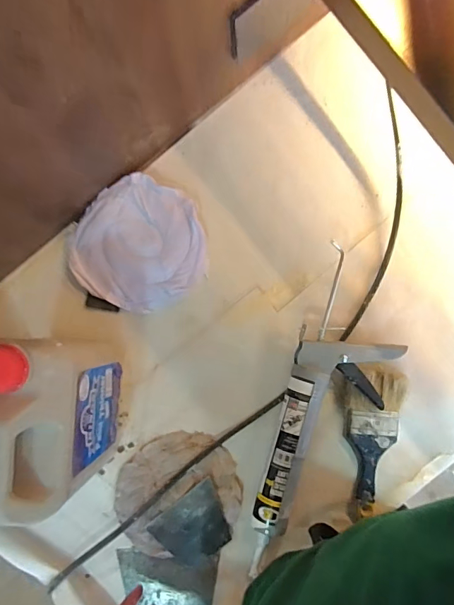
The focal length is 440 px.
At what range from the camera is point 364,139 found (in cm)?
63.5

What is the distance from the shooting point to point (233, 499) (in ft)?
1.954

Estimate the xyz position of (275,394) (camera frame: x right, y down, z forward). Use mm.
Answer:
(72, 135, 615)

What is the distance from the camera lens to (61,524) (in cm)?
58.2

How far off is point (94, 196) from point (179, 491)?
0.417 meters

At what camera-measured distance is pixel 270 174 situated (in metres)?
0.638

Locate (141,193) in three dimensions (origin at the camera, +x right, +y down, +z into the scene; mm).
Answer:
(-112, -140, 626)

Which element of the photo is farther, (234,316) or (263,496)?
(234,316)

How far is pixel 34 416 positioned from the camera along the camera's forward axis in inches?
16.53

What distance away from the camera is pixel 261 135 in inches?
25.20

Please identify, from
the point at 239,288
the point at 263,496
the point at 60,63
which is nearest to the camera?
the point at 60,63

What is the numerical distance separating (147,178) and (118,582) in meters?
0.562

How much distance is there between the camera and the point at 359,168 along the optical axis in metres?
0.636

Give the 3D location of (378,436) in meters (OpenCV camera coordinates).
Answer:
(0.215, 0.192, 0.590)

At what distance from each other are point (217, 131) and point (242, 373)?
339 mm

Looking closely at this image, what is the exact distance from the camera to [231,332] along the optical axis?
63.1 centimetres

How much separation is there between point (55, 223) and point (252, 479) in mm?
443

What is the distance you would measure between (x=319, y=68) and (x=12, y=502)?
0.648m

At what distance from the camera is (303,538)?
58.8 cm

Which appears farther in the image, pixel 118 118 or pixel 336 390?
pixel 336 390

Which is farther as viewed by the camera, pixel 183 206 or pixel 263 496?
pixel 183 206

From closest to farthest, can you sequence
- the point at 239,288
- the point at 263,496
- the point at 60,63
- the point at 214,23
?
1. the point at 60,63
2. the point at 214,23
3. the point at 263,496
4. the point at 239,288

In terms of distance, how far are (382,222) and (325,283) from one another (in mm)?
117
